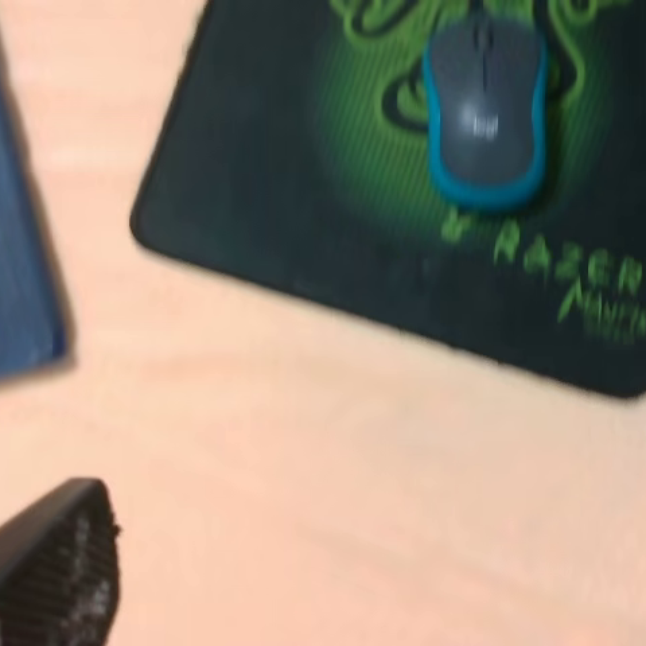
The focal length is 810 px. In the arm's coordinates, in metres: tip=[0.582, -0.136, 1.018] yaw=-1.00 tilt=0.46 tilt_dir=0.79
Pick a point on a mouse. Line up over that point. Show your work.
Mouse: at (485, 63)
Where the gripper would land: (463, 424)
Error right in the image: about 0.012 m
Error up in the image: about 0.168 m
Image right, in the arm's axes = (cos(yaw), sin(yaw)) = (cos(-1.00), sin(-1.00)) = (0.540, -0.841)
Image up, in the arm's axes = (-sin(yaw), cos(yaw)) = (0.841, 0.540)
Move = error right * image right + error up * image up = 0.012 * (0.540, -0.841) + 0.168 * (0.841, 0.540) = (0.148, 0.081) m
Target = tip + move = (0.582, -0.136) + (0.148, 0.081) = (0.730, -0.055) m
Distance to move = sqrt(0.148^2 + 0.081^2) = 0.169 m
Already lined up (within 0.02 m)? 0.169 >= 0.02, so no
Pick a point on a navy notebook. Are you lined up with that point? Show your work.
Navy notebook: at (15, 330)
Where the gripper would land: (463, 424)
Error right in the image: about -0.231 m
Error up in the image: about 0.050 m
Image right, in the arm's axes = (cos(yaw), sin(yaw)) = (cos(-1.00), sin(-1.00)) = (0.540, -0.841)
Image up, in the arm's axes = (-sin(yaw), cos(yaw)) = (0.841, 0.540)
Move = error right * image right + error up * image up = -0.231 * (0.540, -0.841) + 0.050 * (0.841, 0.540) = (-0.083, 0.221) m
Target = tip + move = (0.582, -0.136) + (-0.083, 0.221) = (0.499, 0.085) m
Distance to move = sqrt((-0.083)^2 + 0.221^2) = 0.236 m
Lined up (within 0.02 m)? 0.236 >= 0.02, so no
